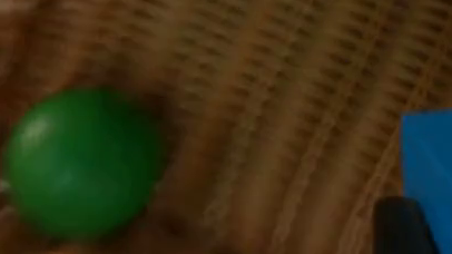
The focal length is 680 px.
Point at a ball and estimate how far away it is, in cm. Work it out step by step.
Position in the image: (82, 158)
Edge pixels: (3, 164), (161, 164)
Span in pixels = 161 − 3 = 158 px
Physical span ≈ 4.4 cm
Depth = focal length × physical span ÷ span in pixels = 680 × 4.4 ÷ 158 = 18.9 cm
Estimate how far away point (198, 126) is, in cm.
22.6
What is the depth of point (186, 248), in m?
0.214
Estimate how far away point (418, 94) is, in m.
0.222
